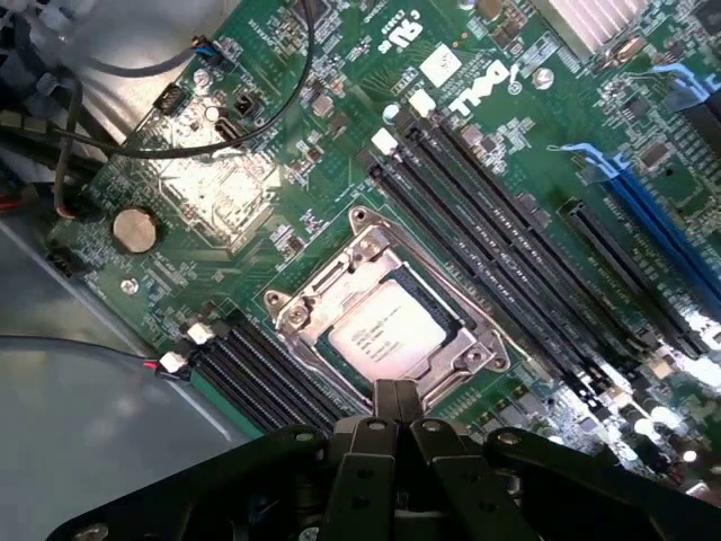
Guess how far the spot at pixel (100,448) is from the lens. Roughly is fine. Around 216 mm.
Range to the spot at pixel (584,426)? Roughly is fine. Estimated at 212 mm.
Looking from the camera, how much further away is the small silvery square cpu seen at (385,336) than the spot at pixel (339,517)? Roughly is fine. The small silvery square cpu seen at (385,336) sits 127 mm further back.
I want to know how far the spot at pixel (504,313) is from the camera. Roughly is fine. The camera is 200 mm from the spot at pixel (504,313).
